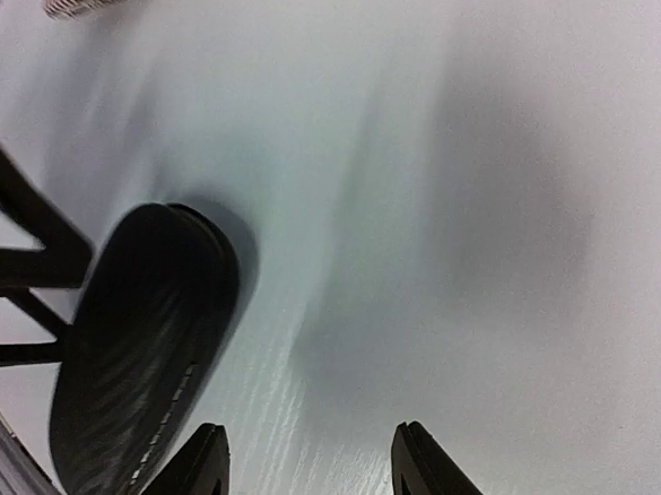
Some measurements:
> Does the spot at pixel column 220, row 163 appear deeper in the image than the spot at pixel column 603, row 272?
yep
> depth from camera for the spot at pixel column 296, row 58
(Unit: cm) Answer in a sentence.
The range from the camera to the spot at pixel column 296, row 58 is 15.1 cm.
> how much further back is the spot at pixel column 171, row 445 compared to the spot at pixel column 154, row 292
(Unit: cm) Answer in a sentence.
Seen from the camera, the spot at pixel column 171, row 445 lies further off than the spot at pixel column 154, row 292 by about 2.6 cm.
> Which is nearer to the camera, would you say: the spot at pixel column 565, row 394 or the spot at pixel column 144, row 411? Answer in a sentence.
Between the spot at pixel column 565, row 394 and the spot at pixel column 144, row 411, the one closer to the camera is the spot at pixel column 565, row 394.
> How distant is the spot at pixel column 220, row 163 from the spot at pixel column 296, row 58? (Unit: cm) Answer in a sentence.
The distance separating the spot at pixel column 296, row 58 and the spot at pixel column 220, row 163 is roughly 5.5 cm.
